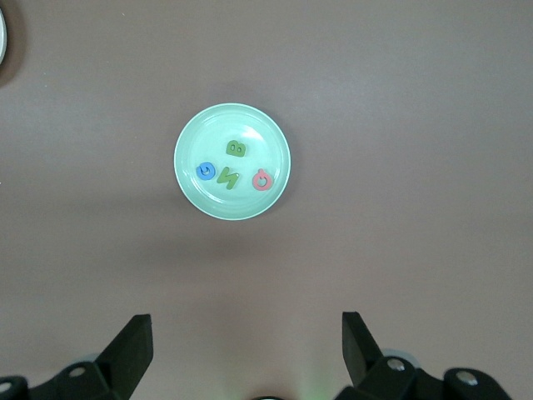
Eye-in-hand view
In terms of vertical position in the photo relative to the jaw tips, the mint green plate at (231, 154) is further up.
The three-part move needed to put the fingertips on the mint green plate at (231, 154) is 1.9 inches left, 3.7 inches up and 16.4 inches forward.
